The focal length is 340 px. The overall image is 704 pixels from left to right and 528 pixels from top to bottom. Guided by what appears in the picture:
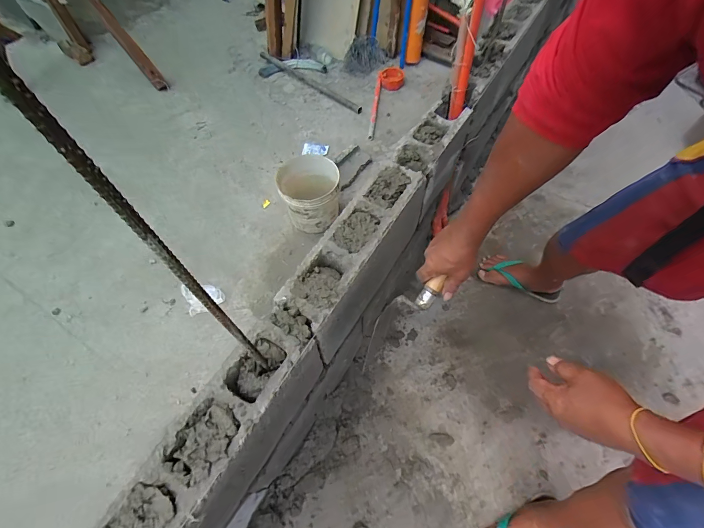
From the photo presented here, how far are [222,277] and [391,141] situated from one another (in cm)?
85.8

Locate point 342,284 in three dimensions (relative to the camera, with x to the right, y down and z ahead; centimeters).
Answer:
(-1.6, 3.3, 56.3)

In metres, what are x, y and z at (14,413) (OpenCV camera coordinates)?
(-0.914, 0.405, 0.929)

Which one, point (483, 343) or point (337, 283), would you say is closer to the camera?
point (337, 283)

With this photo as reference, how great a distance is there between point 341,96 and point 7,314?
4.816ft

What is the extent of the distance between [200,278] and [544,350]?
1060mm

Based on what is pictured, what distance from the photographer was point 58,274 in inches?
45.96

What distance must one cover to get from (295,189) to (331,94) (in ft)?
2.386

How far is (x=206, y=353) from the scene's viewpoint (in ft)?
3.244

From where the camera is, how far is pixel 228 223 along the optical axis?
1.207m

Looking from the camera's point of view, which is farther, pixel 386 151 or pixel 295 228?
pixel 386 151

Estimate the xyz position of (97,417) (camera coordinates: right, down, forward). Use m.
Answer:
(-0.687, 0.413, 0.924)

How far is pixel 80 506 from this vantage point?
2.675 ft

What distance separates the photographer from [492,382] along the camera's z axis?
3.074 feet

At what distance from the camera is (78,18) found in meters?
1.983

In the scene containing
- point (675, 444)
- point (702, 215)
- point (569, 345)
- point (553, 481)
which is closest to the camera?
point (675, 444)

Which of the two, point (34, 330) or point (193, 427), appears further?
point (34, 330)

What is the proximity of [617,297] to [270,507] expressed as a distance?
3.686 ft

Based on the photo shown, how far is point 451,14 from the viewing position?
1635 mm

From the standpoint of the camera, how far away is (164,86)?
1653mm

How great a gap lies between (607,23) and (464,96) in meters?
0.596

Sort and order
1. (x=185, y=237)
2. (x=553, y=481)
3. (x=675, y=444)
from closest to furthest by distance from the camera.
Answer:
(x=675, y=444), (x=553, y=481), (x=185, y=237)

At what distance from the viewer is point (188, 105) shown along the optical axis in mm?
1592
